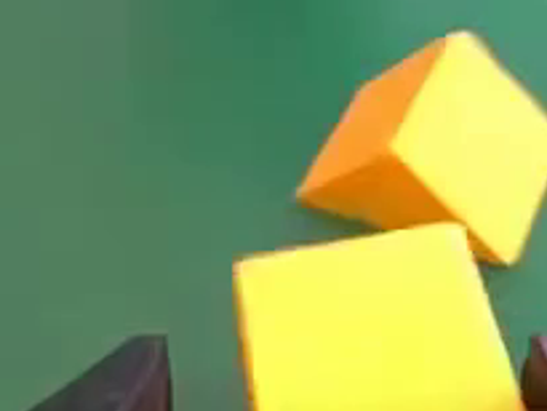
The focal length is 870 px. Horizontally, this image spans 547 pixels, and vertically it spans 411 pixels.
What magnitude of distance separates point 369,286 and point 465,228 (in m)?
0.034

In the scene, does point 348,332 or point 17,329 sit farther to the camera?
point 17,329

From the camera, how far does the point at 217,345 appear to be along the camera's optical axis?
0.455 feet

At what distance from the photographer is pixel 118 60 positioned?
0.615 ft

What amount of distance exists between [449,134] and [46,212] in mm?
75

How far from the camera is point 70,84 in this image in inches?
7.26

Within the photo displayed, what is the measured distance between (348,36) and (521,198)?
5.8cm

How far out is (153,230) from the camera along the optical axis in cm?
15.6

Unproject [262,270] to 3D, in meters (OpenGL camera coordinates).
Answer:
(-0.001, -0.008, -0.112)

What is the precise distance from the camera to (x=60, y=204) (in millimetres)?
163

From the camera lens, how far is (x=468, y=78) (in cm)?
14.4

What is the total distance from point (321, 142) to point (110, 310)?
0.050 metres

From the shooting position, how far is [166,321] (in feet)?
0.469

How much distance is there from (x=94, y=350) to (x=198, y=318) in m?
0.018

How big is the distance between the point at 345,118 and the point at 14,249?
0.065m

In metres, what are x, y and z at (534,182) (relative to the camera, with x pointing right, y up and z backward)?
(0.044, 0.004, -0.145)

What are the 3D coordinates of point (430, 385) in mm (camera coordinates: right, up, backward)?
(18, -21, -99)

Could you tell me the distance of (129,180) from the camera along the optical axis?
0.164 metres

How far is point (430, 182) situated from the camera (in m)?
0.135
